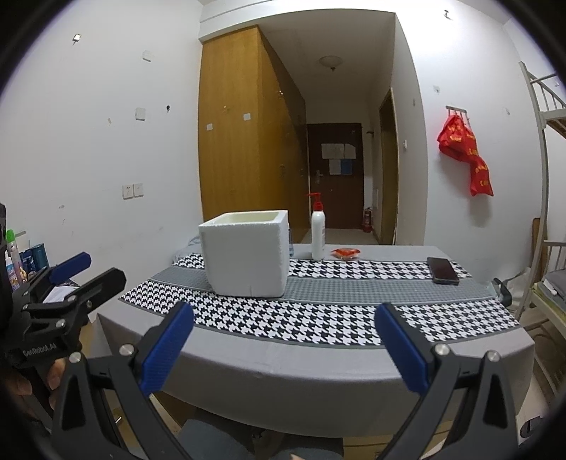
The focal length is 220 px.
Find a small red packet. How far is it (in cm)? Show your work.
Location: (345, 252)
Opposite edges: (330, 254), (359, 254)
Size in pixels = 359 - 330 = 29 px
True size ≈ 9.3 cm
Depth = focal length · true size / size in pixels = 220 · 9.3 / 29 = 70.6 cm
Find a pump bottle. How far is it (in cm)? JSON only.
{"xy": [317, 230], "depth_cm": 62.6}
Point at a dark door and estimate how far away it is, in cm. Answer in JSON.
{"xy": [334, 177], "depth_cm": 394.0}
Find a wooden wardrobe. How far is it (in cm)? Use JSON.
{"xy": [244, 141], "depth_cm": 161.8}
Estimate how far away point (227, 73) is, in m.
1.458
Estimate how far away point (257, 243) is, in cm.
42.5
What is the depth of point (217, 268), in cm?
44.9
